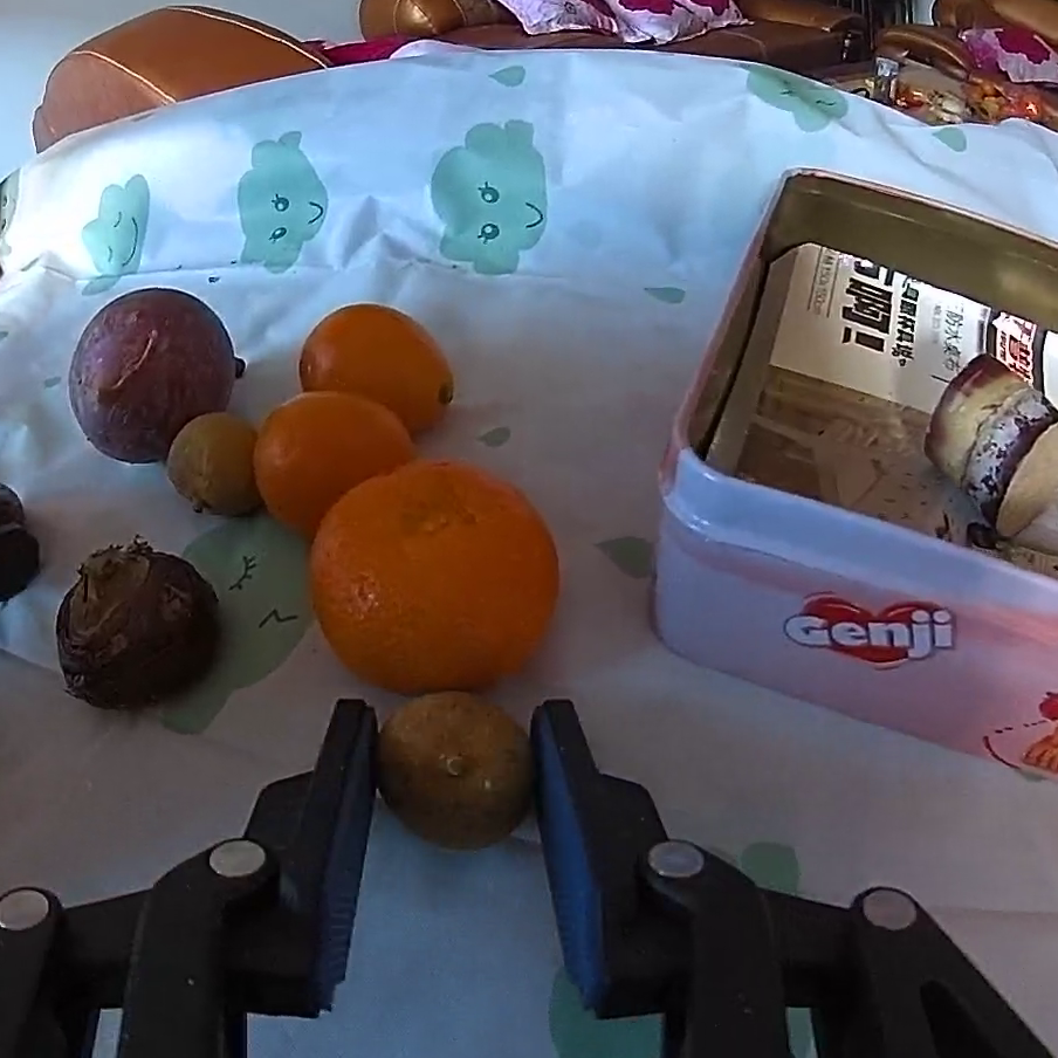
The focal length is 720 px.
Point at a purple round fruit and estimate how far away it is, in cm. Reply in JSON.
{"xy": [156, 362], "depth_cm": 17.0}
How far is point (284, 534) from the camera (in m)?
0.17
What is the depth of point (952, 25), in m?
2.10
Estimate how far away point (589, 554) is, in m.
0.16
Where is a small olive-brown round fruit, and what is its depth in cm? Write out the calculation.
Location: (454, 774)
Edge pixels: (376, 770), (533, 770)
Size in the image = 533 − 376 = 157 px
Actual size ≈ 2.3 cm
Depth = focal length × actual size / size in the image = 720 × 2.3 / 157 = 10.5 cm
